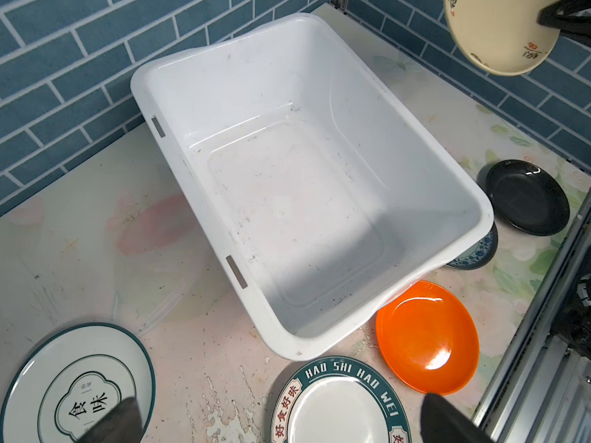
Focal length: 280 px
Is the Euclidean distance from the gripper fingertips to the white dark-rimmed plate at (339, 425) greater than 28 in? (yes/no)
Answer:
no
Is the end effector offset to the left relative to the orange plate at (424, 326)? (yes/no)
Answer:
yes
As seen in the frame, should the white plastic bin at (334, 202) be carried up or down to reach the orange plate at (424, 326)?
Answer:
down
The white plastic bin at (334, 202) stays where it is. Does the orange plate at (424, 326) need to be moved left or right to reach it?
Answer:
left
